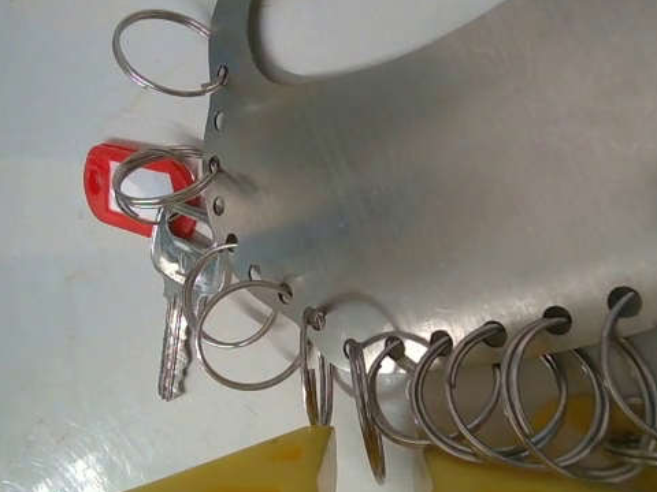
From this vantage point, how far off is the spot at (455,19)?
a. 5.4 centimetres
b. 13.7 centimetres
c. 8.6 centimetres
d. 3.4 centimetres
c.

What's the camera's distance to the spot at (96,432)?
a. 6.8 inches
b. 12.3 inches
a.

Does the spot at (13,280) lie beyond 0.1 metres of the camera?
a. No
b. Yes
b.

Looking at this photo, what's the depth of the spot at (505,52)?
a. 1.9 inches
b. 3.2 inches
b.

